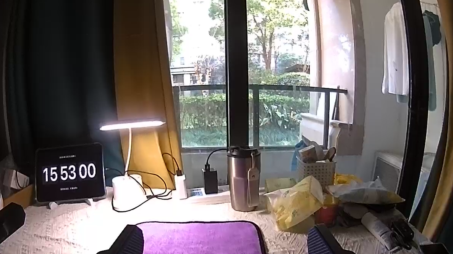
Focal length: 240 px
Shifting the tablet clock which way, right or left in the camera view, would widen the horizontal gap between it and the steel tumbler?
left

Sweeping the lit desk lamp away from the steel tumbler means moving it which way in the image, left or right?
left

